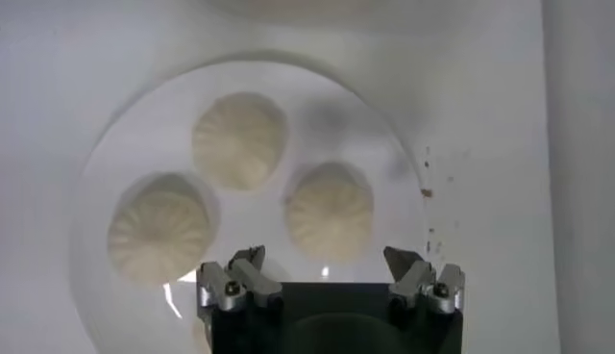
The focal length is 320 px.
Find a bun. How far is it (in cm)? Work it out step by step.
Location: (330, 212)
Edges: (303, 253), (358, 180)
Apparent span = √((358 − 303)² + (253 − 180)²) = 91 px
Actual span ≈ 8.9 cm
Depth = focal length × actual span ÷ apparent span = 320 × 8.9 ÷ 91 = 31.3 cm
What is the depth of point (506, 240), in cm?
33.8
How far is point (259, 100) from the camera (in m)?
0.30
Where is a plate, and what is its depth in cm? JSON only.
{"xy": [125, 144], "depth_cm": 27.3}
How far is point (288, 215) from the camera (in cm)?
30.4
